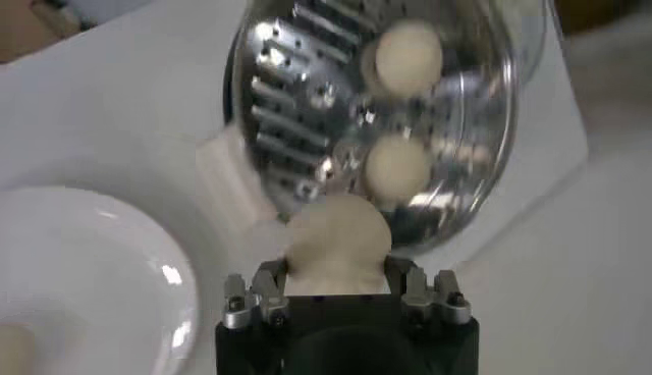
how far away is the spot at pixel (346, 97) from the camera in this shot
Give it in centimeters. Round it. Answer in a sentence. The spot at pixel (346, 97) sits about 37 centimetres away.
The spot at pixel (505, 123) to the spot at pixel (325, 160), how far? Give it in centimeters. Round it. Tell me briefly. Looks like 21 centimetres.
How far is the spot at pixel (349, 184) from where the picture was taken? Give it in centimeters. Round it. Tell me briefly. Depth: 38 centimetres.
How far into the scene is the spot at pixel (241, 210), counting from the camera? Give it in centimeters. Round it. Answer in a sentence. The camera is 29 centimetres from the spot at pixel (241, 210).
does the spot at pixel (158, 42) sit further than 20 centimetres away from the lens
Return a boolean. true
